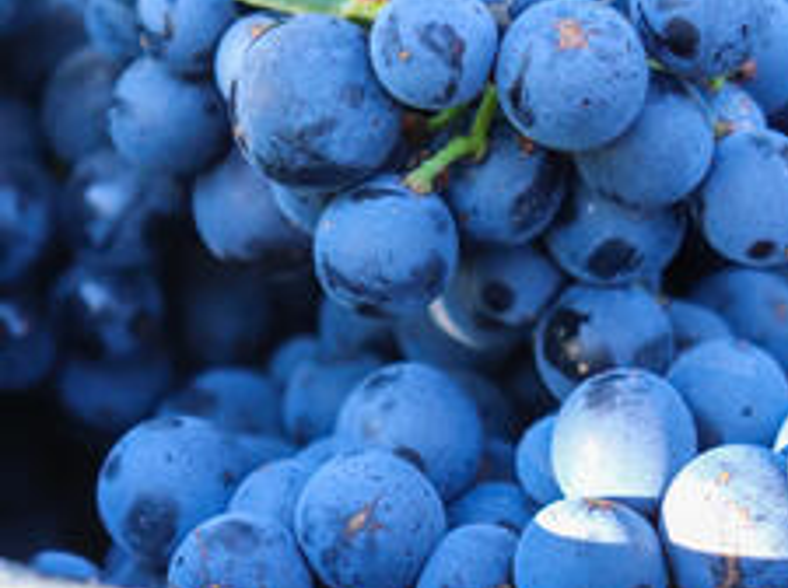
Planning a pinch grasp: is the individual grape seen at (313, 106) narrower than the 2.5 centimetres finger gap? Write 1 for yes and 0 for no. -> 1
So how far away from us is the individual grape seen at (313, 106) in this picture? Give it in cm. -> 22.5 centimetres
